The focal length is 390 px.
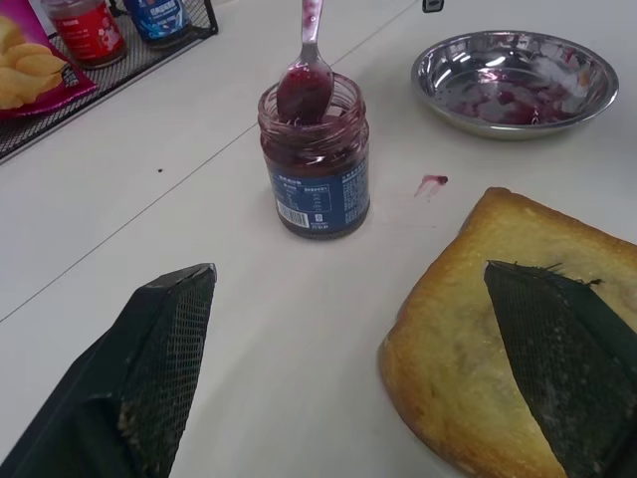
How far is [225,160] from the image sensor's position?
11.78 inches

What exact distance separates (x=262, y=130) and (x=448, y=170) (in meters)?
0.135

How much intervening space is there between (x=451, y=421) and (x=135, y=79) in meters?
0.414

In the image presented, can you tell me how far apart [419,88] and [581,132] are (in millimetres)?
119

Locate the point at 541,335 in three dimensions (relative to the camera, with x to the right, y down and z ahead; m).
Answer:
(0.044, 0.018, 0.077)

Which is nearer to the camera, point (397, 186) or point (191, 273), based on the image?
point (191, 273)

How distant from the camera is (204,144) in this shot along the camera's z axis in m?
0.315

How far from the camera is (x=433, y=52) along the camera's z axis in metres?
0.321

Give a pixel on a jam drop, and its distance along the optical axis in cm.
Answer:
[443, 180], 26.0 cm

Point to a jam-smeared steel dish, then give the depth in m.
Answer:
(514, 79), 0.319 m

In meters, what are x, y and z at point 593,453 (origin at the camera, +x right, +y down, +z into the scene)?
(0.045, 0.034, 0.064)

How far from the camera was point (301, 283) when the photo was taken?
0.726ft

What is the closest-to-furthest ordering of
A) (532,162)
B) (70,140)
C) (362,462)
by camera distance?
(362,462) → (532,162) → (70,140)

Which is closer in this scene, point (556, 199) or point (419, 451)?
point (419, 451)

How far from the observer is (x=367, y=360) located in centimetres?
18.8

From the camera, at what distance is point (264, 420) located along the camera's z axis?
17.6 centimetres

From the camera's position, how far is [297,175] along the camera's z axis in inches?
7.85

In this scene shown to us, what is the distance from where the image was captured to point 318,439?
6.64 inches

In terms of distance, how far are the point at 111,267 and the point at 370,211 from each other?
166 mm
